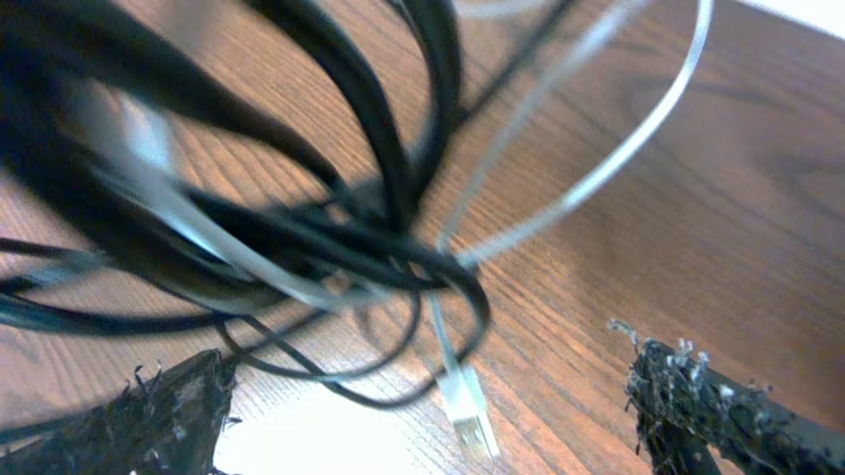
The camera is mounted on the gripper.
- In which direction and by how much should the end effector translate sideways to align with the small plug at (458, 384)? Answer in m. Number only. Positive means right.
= 0.024
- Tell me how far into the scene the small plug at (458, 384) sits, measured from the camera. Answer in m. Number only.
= 0.264
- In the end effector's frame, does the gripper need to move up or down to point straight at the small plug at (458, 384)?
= down
